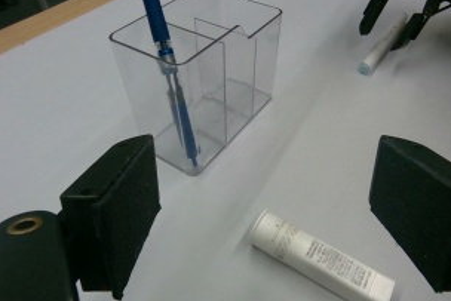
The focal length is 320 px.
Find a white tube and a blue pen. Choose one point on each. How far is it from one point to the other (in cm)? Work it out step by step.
White tube: pixel (321, 261), depth ≈ 19.2 cm
Blue pen: pixel (166, 63), depth ≈ 18.2 cm
Difference across the image ≈ 14.7 cm
Depth difference = 19.2 - 18.2 = 1.0 cm
Distance = sqrt(difference across the image^2 + depth difference^2) = sqrt(14.7^2 + 1.0^2) = 14.7 cm
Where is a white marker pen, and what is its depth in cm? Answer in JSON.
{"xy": [380, 51], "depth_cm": 36.3}
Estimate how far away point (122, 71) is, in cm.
21.5
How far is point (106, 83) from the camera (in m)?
0.338
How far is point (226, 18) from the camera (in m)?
0.285
